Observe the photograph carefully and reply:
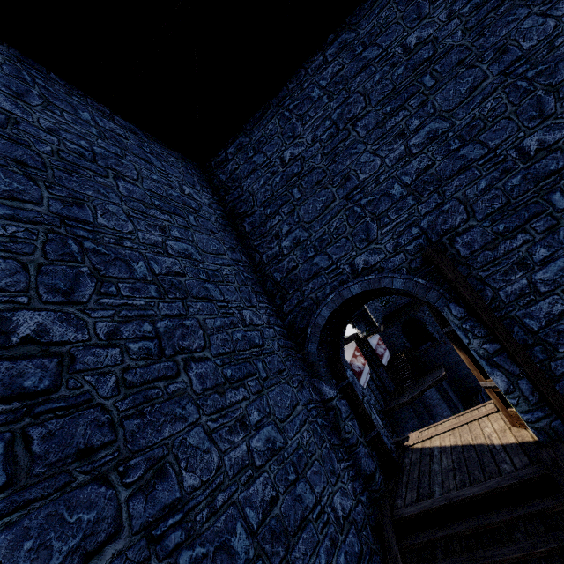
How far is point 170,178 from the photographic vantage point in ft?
21.3

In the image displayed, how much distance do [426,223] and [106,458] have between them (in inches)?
238

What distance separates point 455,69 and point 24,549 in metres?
8.77

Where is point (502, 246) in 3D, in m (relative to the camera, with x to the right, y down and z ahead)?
(3.90, -0.63, 4.98)

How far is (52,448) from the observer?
2.19 meters

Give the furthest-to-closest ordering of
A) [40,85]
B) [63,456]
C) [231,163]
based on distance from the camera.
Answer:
[231,163] → [40,85] → [63,456]

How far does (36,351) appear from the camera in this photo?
8.13 ft

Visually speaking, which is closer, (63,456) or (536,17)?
(63,456)

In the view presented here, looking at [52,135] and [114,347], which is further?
[52,135]

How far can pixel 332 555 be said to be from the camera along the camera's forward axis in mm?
3799

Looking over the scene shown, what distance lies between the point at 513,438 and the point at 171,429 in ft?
18.8

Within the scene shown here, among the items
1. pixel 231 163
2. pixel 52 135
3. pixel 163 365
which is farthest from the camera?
pixel 231 163

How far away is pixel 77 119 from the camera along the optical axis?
4961 millimetres

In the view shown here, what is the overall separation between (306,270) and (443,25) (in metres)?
5.81

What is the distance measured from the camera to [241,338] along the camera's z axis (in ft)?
16.6

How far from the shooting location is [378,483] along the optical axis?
17.9 feet

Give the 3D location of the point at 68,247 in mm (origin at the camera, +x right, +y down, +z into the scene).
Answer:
(-2527, -412, 3334)

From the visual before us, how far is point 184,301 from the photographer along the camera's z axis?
4402 mm

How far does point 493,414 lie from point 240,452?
5933 millimetres

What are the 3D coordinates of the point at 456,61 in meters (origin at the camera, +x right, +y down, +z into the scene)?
(3.50, -4.44, 5.67)

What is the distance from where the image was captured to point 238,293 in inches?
231

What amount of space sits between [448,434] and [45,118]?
9.88 meters
